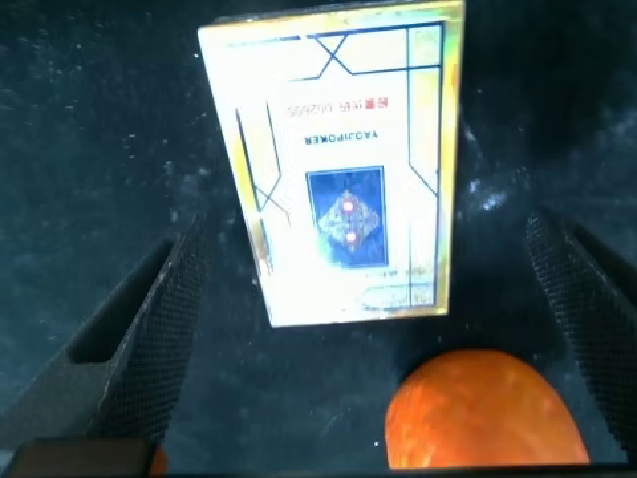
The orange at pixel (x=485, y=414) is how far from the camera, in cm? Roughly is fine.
13 centimeters
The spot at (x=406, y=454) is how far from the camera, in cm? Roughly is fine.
15 centimeters
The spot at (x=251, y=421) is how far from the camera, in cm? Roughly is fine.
21 centimeters
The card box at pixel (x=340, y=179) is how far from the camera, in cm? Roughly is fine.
12 centimeters
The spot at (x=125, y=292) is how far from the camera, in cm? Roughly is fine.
9 centimeters
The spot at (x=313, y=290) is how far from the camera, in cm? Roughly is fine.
14 centimeters
